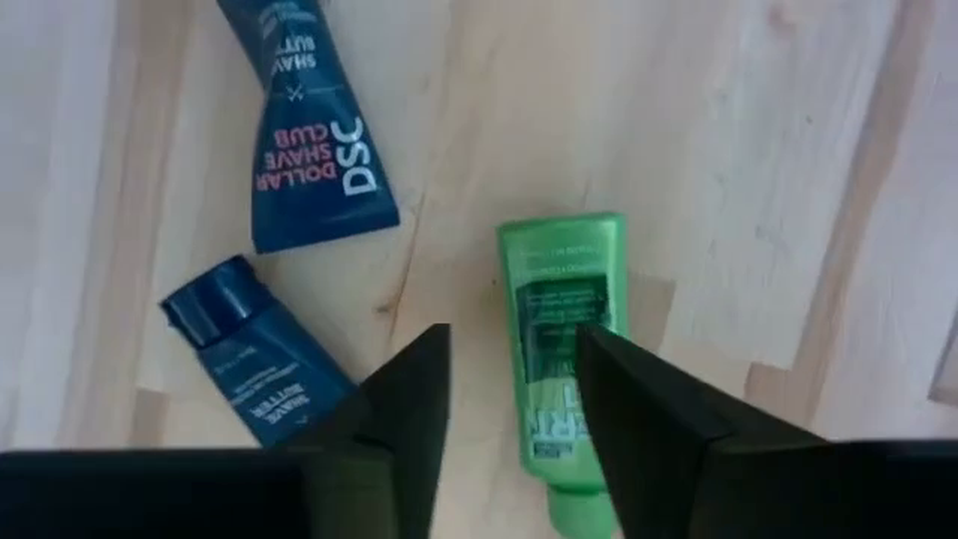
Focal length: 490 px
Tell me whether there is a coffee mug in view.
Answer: No, there is no coffee mug in view.
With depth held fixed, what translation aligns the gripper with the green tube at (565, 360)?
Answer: Right 1.4 cm / down 1.7 cm.
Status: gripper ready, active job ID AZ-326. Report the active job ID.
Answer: The active job ID is AZ-326.
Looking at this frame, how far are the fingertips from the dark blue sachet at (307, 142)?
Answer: Around 9.1 cm.
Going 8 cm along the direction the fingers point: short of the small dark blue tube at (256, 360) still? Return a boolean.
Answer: False
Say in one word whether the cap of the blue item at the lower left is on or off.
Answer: On
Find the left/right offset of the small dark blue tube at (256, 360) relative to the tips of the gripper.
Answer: Left 7.9 cm.
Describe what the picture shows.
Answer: Two dark blue tubes and a green tube lie on a pale wooden surface, with black gripper fingers reaching in from the bottom.
